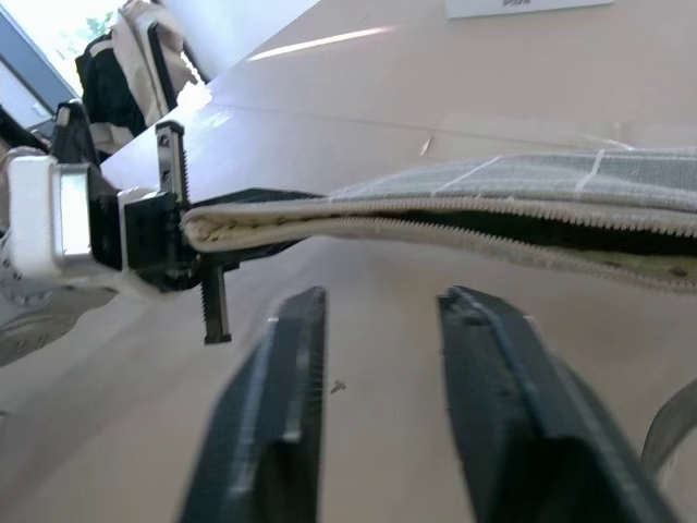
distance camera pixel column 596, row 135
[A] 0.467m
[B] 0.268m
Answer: [B]
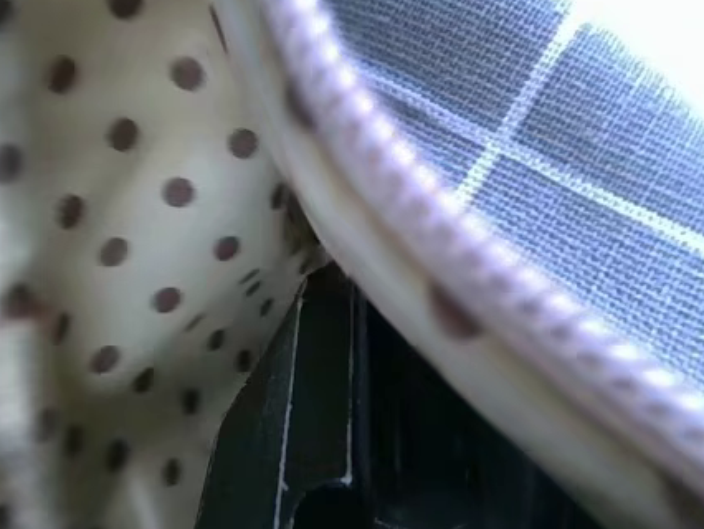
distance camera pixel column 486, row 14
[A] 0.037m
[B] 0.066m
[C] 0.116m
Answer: [B]
